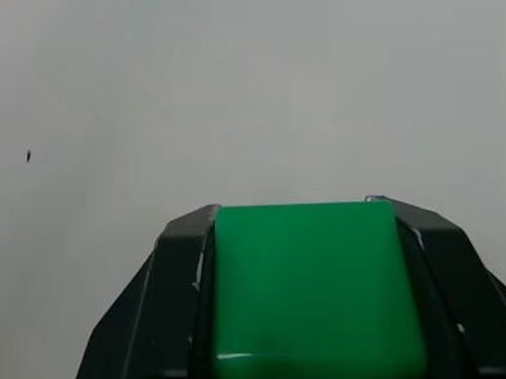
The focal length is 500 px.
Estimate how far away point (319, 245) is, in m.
0.075
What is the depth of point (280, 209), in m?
0.081
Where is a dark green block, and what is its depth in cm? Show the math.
Position in the image: (319, 348)
Endpoints: (215, 316), (416, 316)
Size in the image = 416 − 215 = 201 px
Real size ≈ 2.7 cm
Distance from the camera = focal length × real size / size in the image = 500 × 2.7 / 201 = 6.7 cm
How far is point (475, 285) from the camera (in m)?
0.064
